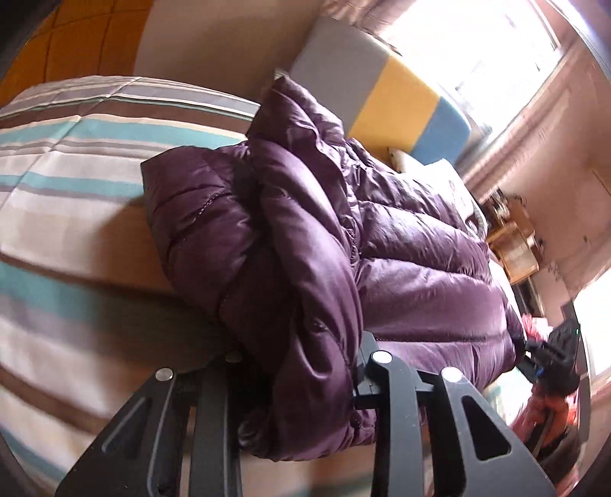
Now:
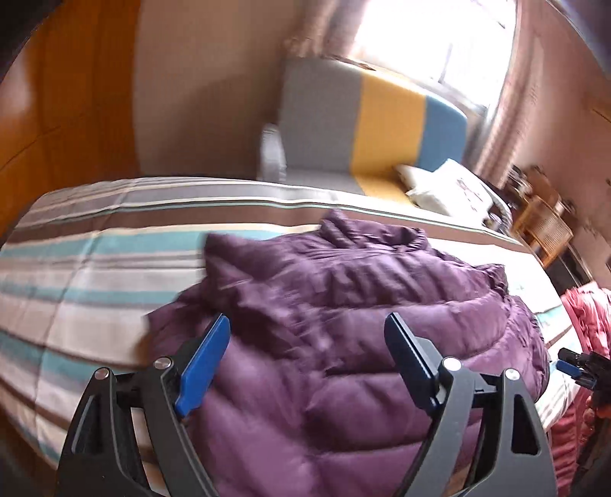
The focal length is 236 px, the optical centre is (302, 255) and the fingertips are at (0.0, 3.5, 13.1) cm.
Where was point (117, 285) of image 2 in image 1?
[89, 172]
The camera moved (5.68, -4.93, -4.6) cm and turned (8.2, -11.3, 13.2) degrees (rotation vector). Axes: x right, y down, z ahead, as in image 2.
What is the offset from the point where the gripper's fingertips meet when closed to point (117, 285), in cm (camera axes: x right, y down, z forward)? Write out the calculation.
Match in image 1: (89, 172)
Lens distortion: too large to triangulate
Depth ≈ 23.0 cm
Right of the camera ≈ -23.7 cm
Down from the camera ≈ 3.8 cm
Offset = (right, down, depth) - fingertips = (-23.7, 3.8, 23.0) - (0.0, 3.5, 13.1) = (-23.7, 0.3, 9.9) cm
Would closing now pinch that exact spot? no
